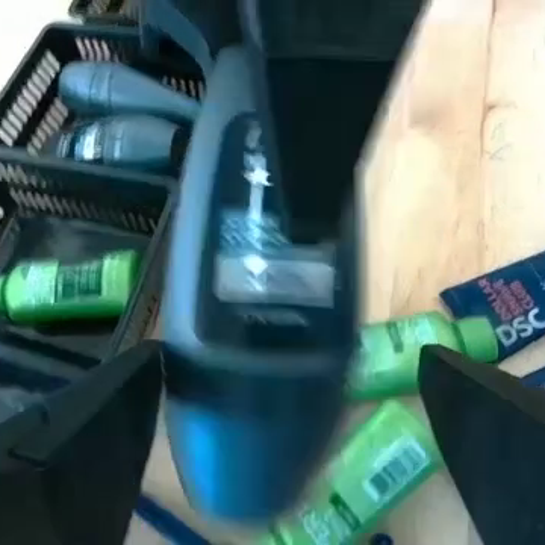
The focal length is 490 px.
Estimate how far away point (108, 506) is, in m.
0.078
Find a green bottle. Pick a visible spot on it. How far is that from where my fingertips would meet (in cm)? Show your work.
Where the fingertips would meet: pixel (293, 362), depth: about 11.0 cm
Green bottle: pixel (50, 292), depth: about 28.4 cm
Forward = object depth - fingertip depth = 28.4 - 11.0 = 17.4 cm
Right of the fingertips: about -12.4 cm
Down from the fingertips: about -0.9 cm
Straight-line distance = sqrt(forward^2 + right^2 + down^2) = sqrt(17.4^2 + (-12.4)^2 + (-0.9)^2) = 21.4 cm
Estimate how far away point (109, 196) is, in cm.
29.9
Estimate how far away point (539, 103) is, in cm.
32.1
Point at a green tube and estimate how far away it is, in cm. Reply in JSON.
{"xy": [386, 460], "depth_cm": 21.7}
